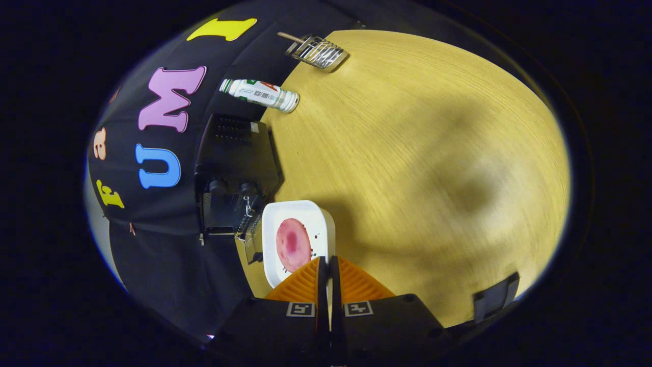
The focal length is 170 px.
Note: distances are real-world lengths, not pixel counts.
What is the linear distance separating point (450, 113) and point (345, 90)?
7.04 inches

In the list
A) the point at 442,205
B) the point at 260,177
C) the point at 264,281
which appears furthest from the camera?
the point at 264,281

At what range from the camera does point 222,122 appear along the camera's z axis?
12.95 inches

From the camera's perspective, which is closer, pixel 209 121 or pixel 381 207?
pixel 381 207

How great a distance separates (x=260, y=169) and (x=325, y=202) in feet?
0.517

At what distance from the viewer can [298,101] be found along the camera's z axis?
34.4 centimetres

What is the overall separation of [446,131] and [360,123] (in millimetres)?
123

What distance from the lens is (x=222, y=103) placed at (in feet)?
1.611

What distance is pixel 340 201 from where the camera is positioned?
0.252 m

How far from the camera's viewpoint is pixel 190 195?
2.529 feet

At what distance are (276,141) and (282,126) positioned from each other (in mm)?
54

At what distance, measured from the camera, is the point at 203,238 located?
0.963m

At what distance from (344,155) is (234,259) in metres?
1.223

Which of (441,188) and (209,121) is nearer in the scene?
(441,188)

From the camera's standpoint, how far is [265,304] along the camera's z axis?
0.202 ft

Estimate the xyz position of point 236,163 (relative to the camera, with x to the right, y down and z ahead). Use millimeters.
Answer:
(-184, -60, 288)

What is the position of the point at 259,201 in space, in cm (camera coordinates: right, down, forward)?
(-16.9, 3.0, 37.3)

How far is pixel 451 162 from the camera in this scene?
0.436 ft

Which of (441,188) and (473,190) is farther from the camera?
(441,188)

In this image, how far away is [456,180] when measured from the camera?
130mm

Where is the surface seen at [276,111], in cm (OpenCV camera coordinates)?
(-16.4, -27.7, 44.0)

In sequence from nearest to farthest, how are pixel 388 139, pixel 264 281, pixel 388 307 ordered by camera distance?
1. pixel 388 307
2. pixel 388 139
3. pixel 264 281

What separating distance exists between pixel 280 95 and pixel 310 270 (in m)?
0.387
